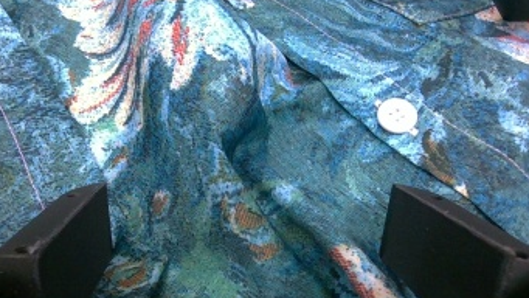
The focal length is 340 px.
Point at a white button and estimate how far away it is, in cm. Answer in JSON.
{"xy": [396, 110], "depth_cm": 11.4}
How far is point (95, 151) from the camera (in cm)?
9.7
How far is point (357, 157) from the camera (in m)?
0.11
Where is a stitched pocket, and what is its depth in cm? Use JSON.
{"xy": [425, 6], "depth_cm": 13.3}
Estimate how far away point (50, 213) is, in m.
0.07
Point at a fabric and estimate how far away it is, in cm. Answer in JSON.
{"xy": [193, 97], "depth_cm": 10.9}
